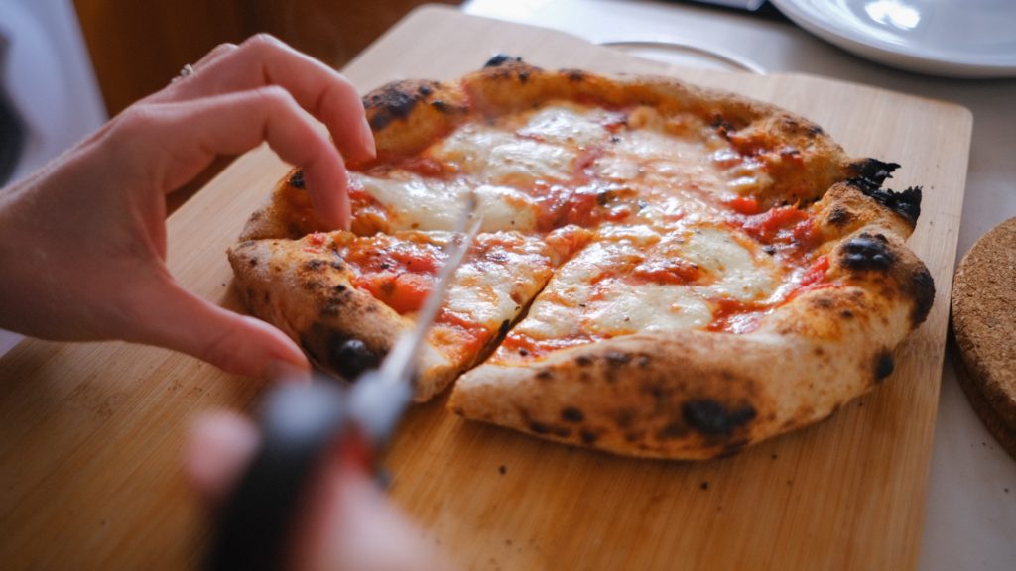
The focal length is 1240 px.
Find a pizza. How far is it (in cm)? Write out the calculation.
Position in the image: (604, 259)
Edge pixels: (244, 229), (930, 289)
Span in pixels = sqrt((930 - 244)^2 + (289 - 229)^2) = 689 px
Physical span ≈ 27.1 cm
Depth = focal length * physical span / span in pixels = 1240 * 27.1 / 689 = 48.8 cm
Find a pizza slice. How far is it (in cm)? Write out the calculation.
Position in the image: (709, 329)
Edge pixels: (449, 406), (925, 269)
Span in pixels = sqrt((925 - 449)^2 + (406 - 269)^2) = 495 px
Physical span ≈ 17.8 cm
Depth = focal length * physical span / span in pixels = 1240 * 17.8 / 495 = 44.6 cm
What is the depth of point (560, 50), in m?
0.71
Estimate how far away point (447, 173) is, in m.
0.54
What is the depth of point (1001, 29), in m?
0.68
